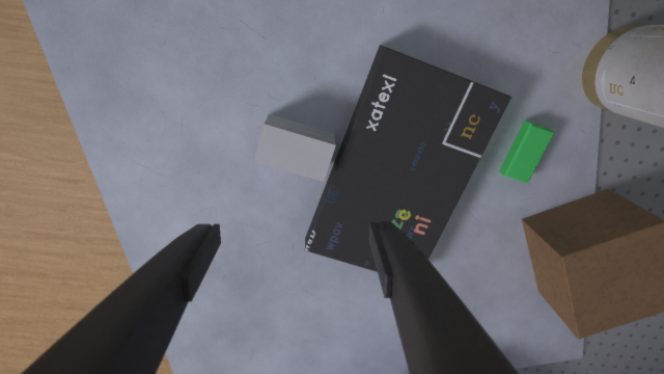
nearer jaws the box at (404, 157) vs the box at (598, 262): The box at (404, 157).
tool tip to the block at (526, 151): 20.6 cm.
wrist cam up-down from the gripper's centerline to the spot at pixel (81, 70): Up 5.8 cm.
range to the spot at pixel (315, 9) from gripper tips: 16.6 cm.
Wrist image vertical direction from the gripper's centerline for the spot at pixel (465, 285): Down.
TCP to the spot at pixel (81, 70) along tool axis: 13.6 cm.
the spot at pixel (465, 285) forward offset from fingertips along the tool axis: 15.0 cm.
